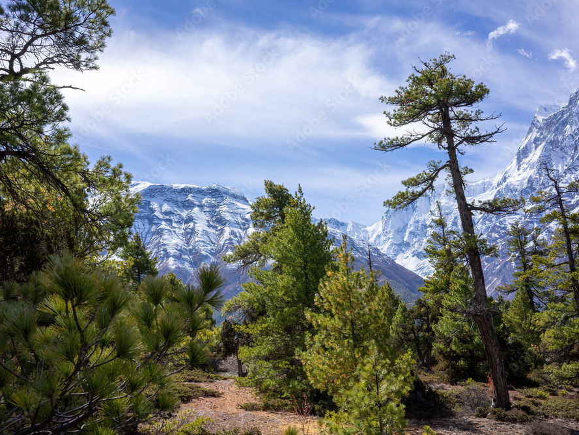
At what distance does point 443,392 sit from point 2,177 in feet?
65.9

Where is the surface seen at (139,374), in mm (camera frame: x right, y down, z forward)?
(-1395, 1454, 2932)

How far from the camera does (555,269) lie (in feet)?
54.6

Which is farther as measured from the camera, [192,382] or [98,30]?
[192,382]

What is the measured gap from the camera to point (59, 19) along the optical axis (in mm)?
6008

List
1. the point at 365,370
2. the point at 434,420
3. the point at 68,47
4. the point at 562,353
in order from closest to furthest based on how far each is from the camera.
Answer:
the point at 365,370 → the point at 68,47 → the point at 434,420 → the point at 562,353

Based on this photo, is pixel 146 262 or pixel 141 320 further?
pixel 146 262

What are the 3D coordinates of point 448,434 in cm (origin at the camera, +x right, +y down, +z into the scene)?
(458, 625, 941)

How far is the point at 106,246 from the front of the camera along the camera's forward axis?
876 centimetres

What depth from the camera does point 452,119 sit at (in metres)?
11.8

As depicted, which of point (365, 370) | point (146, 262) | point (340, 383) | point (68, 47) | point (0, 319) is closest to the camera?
point (0, 319)

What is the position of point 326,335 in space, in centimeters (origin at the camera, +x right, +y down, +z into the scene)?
(101, 325, 885)

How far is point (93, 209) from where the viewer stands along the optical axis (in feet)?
27.5

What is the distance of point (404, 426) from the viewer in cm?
510

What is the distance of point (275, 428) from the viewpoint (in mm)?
8802

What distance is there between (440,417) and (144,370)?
1333 centimetres

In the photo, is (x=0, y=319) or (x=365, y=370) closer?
(x=0, y=319)

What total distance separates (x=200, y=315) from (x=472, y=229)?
11061 mm

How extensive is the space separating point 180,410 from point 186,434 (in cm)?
448

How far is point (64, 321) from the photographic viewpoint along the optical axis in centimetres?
261

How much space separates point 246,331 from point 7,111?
11341mm

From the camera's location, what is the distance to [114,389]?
8.31 ft

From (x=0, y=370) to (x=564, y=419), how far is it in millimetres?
17655
